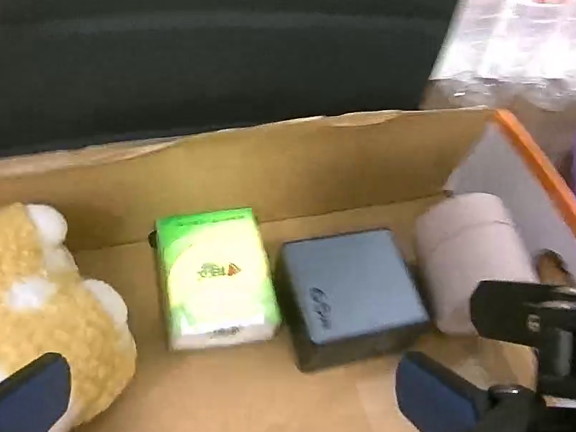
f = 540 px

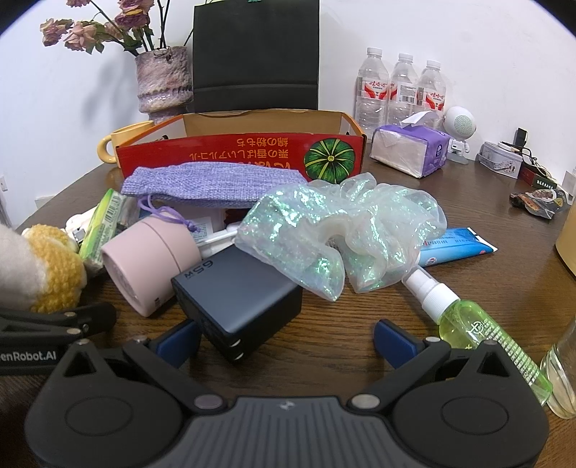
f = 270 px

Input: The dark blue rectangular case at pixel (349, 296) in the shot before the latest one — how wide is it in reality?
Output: 6.3 centimetres.
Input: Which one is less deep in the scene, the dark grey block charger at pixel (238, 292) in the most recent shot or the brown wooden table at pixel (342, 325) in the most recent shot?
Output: The dark grey block charger.
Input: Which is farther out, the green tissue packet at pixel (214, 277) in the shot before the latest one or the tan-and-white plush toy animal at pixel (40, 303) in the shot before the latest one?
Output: The green tissue packet.
